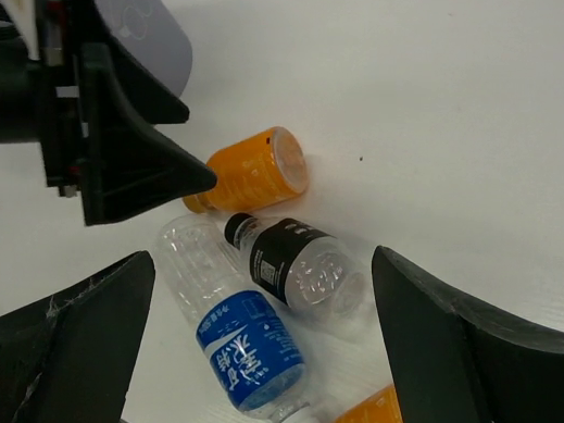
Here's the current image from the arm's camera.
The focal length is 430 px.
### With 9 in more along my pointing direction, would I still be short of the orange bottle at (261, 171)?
no

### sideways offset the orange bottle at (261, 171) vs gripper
0.3 in left

